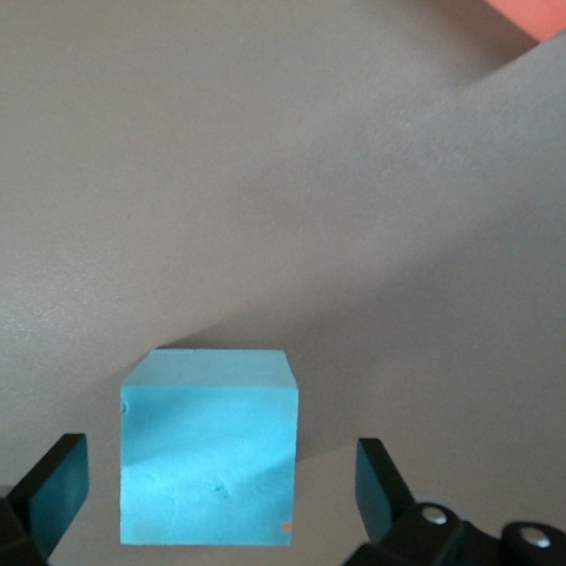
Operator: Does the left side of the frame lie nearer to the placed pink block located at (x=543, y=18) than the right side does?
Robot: No.
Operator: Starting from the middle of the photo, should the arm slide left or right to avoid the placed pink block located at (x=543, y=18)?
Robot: Left.
